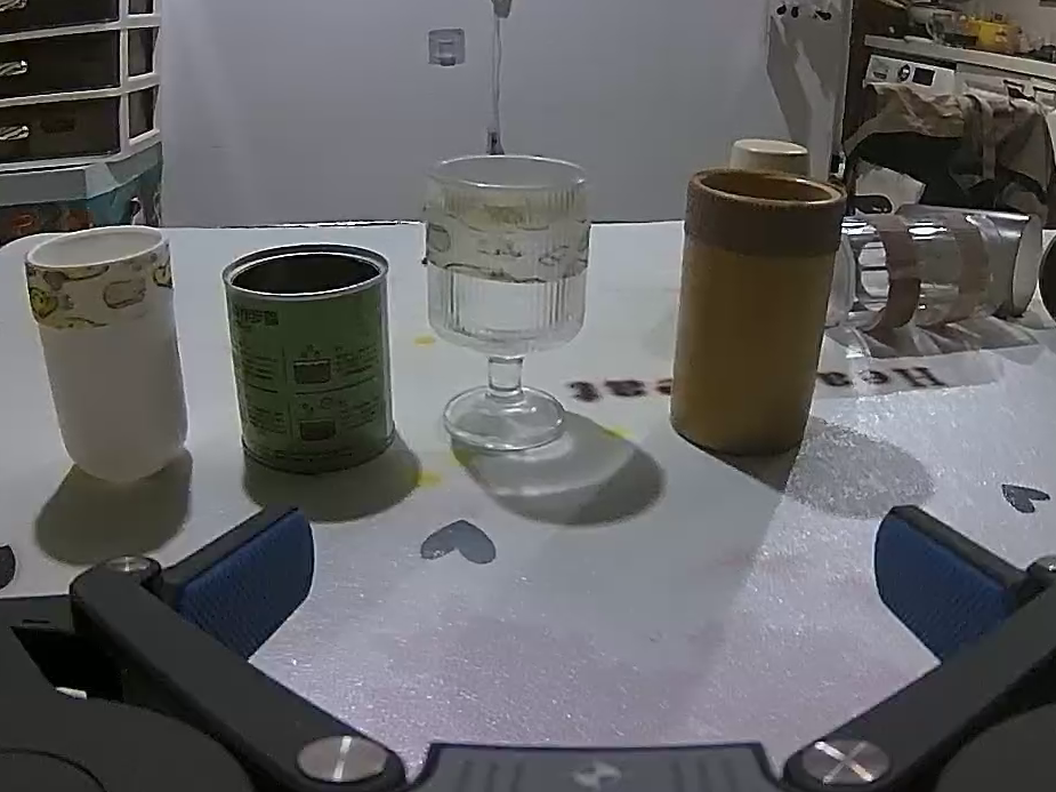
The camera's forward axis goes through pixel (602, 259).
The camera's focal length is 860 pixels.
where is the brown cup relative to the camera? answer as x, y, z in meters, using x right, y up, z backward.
(0.068, 0.035, -0.348)
